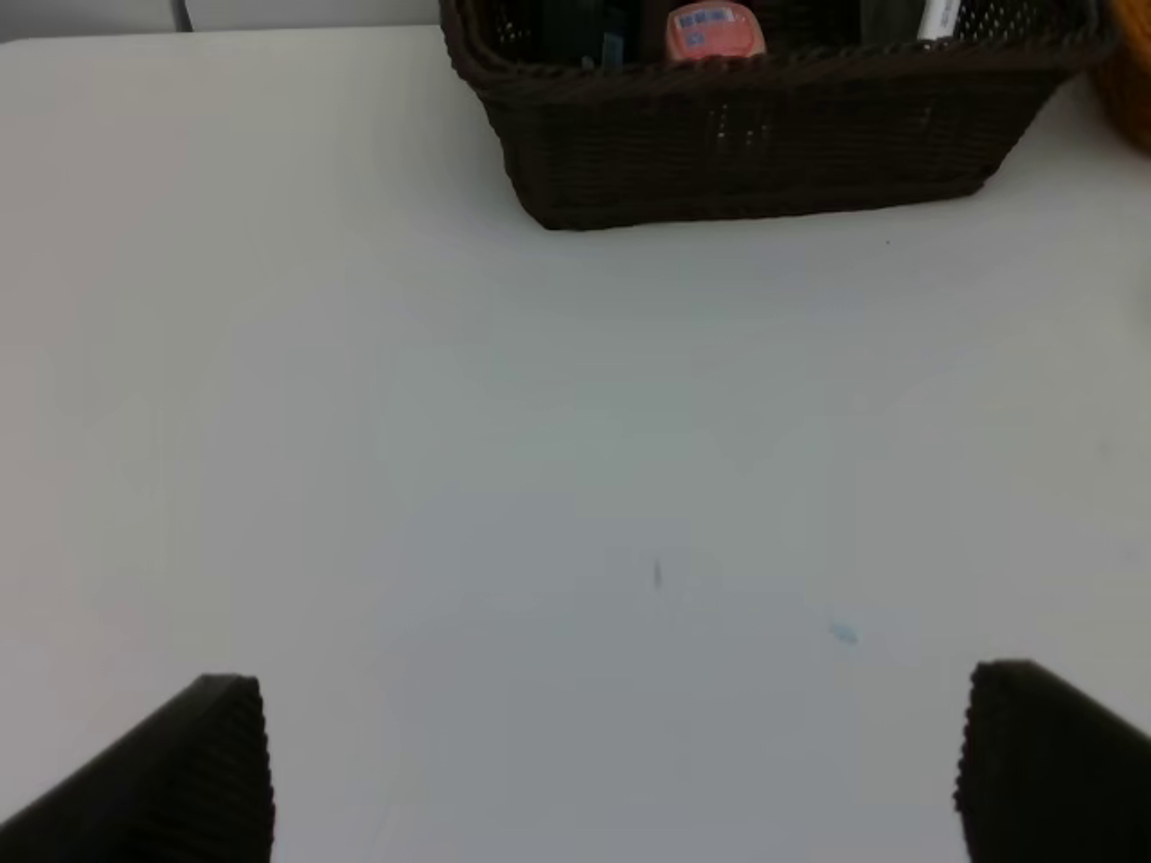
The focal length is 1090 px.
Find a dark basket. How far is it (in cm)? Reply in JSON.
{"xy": [754, 142], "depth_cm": 35.1}
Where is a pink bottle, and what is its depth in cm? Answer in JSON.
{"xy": [716, 33], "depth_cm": 37.9}
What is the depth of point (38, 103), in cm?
41.7
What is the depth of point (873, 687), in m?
0.281
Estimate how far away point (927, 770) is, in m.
0.269
